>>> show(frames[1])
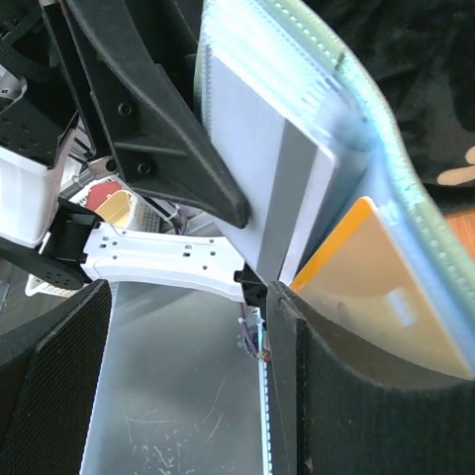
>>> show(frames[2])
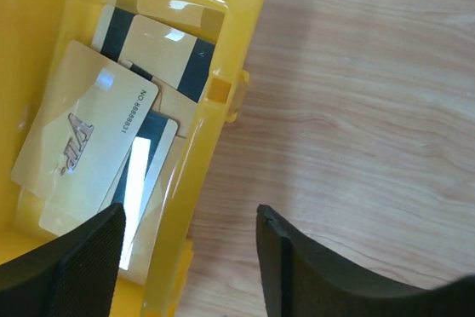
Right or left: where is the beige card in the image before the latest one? right
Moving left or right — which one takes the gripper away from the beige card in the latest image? right
